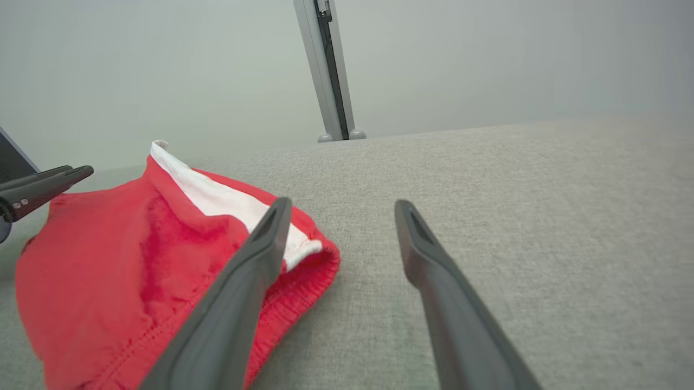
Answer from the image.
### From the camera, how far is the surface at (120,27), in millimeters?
It's 535 millimeters away.

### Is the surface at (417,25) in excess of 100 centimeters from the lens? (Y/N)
N

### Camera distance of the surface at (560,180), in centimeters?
The surface at (560,180) sits about 19.3 centimeters away.

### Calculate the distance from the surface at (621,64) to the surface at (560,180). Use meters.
0.499 meters

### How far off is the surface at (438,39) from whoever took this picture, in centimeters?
Maybe 49.2 centimeters.

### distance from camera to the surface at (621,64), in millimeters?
The camera is 463 millimeters from the surface at (621,64).

